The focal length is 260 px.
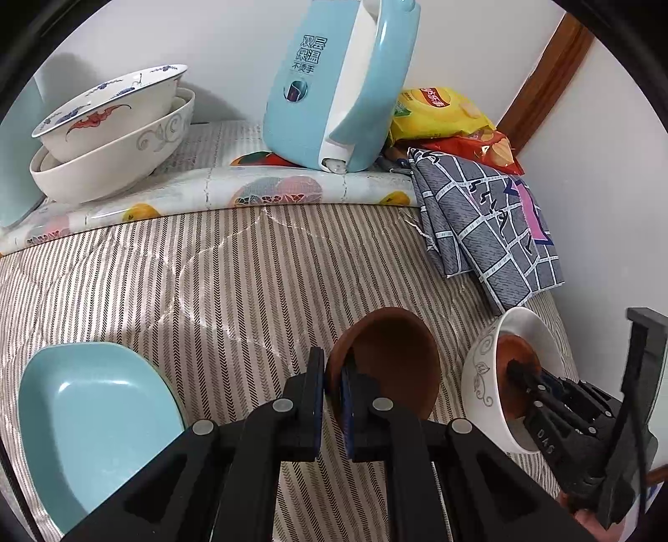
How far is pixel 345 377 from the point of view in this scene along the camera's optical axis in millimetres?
94

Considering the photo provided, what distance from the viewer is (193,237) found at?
0.612ft

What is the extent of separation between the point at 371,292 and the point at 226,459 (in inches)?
6.67

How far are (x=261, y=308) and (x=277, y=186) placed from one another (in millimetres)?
106

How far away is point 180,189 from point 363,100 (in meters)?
0.16

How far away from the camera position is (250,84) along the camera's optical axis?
0.835ft

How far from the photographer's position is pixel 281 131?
0.23m

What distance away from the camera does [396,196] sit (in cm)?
24.8

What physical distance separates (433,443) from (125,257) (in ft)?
0.77

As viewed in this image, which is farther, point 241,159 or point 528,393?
point 241,159

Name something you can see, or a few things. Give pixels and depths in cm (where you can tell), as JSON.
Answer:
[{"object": "folded grey checked cloth", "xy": [489, 225], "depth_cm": 20.3}, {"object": "fruit-print mat", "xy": [251, 194], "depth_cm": 19.9}, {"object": "blue kettle", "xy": [334, 88], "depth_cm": 17.3}, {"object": "brown clay saucer", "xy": [395, 359], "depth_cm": 13.5}, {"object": "light blue plate", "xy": [88, 421]}]

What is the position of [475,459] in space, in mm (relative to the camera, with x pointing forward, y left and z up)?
(48, -38, -45)

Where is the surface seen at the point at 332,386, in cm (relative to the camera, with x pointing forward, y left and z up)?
(10.1, -0.1, -4.0)

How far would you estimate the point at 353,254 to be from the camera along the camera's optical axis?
224 millimetres

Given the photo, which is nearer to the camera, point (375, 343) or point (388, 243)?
point (375, 343)

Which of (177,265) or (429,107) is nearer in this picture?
(177,265)

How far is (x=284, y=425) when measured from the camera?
0.228 ft

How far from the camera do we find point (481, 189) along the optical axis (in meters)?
0.24
